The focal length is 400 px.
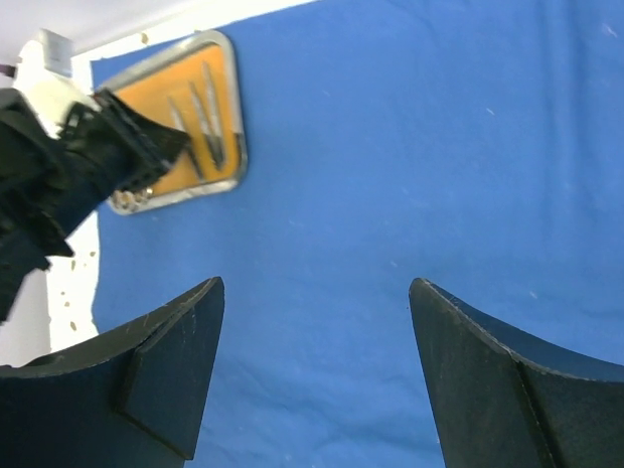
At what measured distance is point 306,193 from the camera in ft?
1.370

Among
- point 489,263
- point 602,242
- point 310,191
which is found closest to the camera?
point 602,242

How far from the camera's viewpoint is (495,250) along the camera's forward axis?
32.9 cm

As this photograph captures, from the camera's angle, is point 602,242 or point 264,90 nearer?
point 602,242

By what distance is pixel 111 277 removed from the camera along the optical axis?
589 millimetres

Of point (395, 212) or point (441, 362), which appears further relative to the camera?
point (395, 212)

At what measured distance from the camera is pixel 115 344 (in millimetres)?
85

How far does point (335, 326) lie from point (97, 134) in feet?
0.962

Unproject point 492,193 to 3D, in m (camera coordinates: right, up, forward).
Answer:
(0.152, 0.034, 0.328)

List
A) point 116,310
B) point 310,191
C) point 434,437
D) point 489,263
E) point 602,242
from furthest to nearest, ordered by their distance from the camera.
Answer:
point 116,310
point 310,191
point 434,437
point 489,263
point 602,242

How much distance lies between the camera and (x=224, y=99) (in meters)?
0.459

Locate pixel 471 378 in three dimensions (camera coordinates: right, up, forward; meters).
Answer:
(0.037, -0.033, 0.089)

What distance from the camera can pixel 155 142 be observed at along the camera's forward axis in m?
0.428

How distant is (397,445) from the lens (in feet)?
1.231

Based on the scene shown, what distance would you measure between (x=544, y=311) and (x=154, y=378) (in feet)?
1.039

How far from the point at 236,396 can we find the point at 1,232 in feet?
0.985

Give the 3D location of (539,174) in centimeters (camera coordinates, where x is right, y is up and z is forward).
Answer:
(18.2, 4.7, 31.0)

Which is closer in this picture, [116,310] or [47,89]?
[47,89]

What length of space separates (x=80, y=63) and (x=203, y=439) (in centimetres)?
57.9

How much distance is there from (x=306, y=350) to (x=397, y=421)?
11.3cm

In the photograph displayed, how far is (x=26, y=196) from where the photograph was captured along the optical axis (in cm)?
30.5

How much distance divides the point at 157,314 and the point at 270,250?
0.337 meters

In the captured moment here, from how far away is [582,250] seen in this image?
0.975 feet
